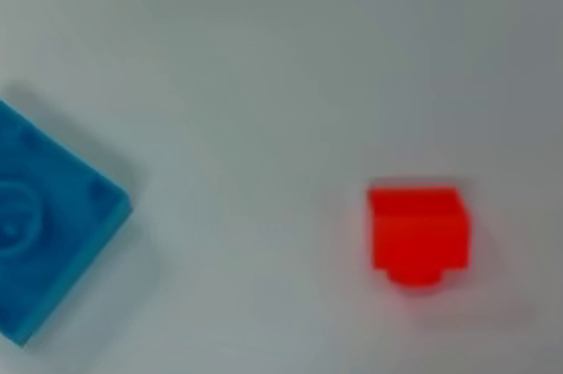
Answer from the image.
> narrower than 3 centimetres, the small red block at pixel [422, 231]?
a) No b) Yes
b
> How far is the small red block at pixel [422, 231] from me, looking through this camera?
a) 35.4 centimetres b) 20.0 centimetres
b
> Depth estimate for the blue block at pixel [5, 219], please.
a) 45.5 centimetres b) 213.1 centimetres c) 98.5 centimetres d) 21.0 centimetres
d
